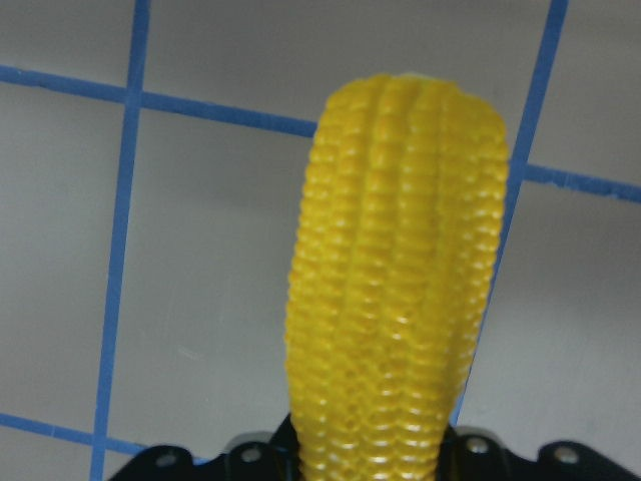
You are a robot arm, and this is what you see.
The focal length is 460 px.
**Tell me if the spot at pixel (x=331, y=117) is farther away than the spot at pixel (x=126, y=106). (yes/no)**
No

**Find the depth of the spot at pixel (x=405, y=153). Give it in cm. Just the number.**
10.5

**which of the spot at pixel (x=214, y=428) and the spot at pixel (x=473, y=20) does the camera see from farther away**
spot at pixel (x=214, y=428)

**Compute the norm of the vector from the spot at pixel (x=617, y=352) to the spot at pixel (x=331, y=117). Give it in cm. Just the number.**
28.1

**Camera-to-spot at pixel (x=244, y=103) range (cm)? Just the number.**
28.1

